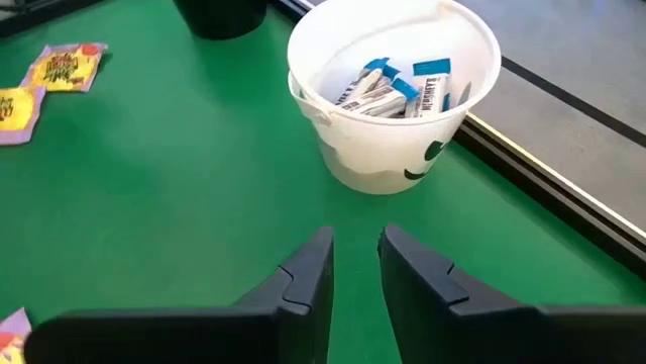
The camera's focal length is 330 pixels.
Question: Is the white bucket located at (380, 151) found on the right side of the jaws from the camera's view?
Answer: Yes

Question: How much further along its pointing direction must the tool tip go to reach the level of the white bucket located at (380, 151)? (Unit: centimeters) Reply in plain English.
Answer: Only counting the approach direction, the white bucket located at (380, 151) is forward of the fingertip plane by 12.4 cm.

